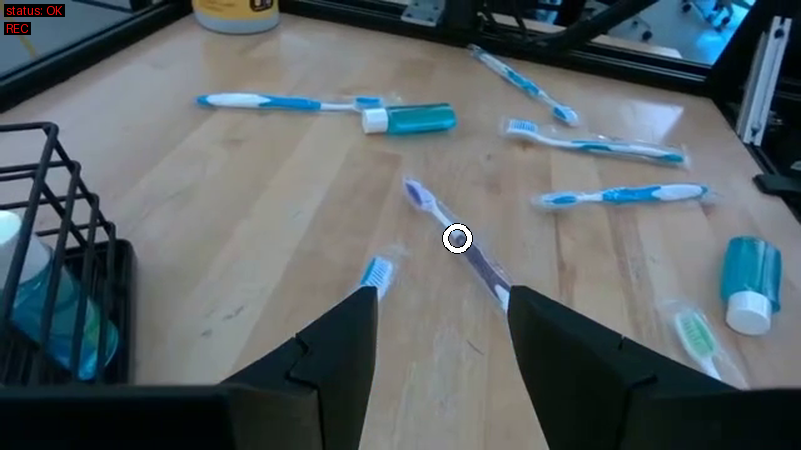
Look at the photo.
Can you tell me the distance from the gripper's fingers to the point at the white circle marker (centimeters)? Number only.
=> 19.9
